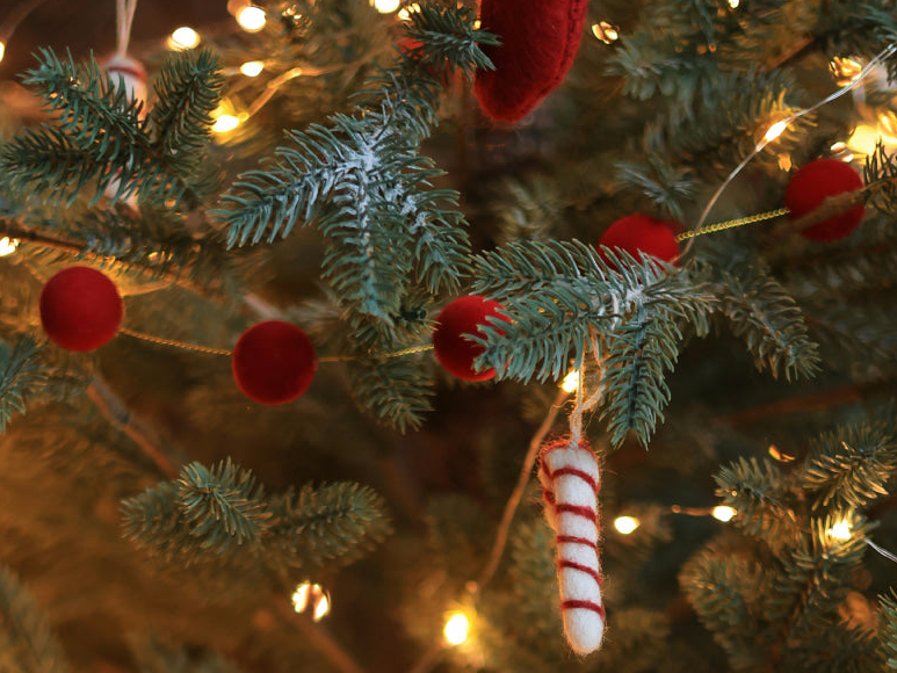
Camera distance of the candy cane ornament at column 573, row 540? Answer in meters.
0.262 meters
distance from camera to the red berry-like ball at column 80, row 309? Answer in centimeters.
29.3 centimeters
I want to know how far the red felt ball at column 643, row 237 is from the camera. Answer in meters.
0.294 meters
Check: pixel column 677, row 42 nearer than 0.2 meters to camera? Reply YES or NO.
NO
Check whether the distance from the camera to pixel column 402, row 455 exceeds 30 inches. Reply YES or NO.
NO
